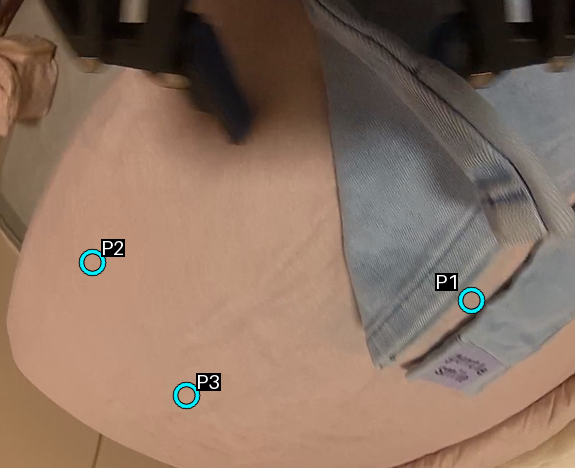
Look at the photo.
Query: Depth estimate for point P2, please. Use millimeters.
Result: 151 mm
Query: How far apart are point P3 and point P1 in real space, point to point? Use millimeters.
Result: 236 mm
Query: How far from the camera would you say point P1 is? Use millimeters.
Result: 166 mm
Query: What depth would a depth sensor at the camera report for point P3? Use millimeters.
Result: 223 mm
